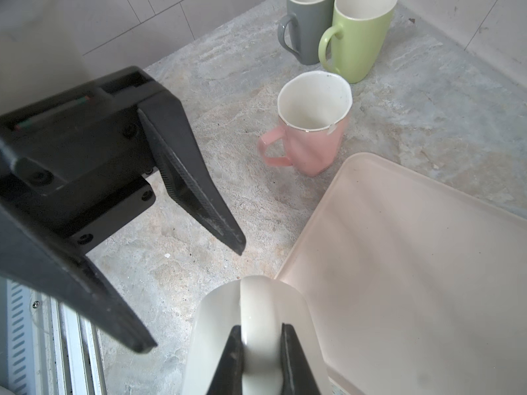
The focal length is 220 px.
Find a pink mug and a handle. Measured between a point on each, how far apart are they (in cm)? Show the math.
Pink mug: pixel (315, 96), depth ~ 29.1 cm
Handle: pixel (280, 163), depth ~ 33.4 cm
Difference in the image plane ~ 8.6 cm
Depth difference = 33.4 - 29.1 = 4.3 cm
Straight-line distance = sqrt(difference in the image plane**2 + depth difference**2) = sqrt(8.6**2 + 4.3**2) = 9.6 cm
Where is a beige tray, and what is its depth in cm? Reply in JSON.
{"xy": [447, 292], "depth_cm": 26.9}
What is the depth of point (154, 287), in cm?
33.3
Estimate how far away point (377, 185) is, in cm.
33.2
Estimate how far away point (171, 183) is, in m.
0.145
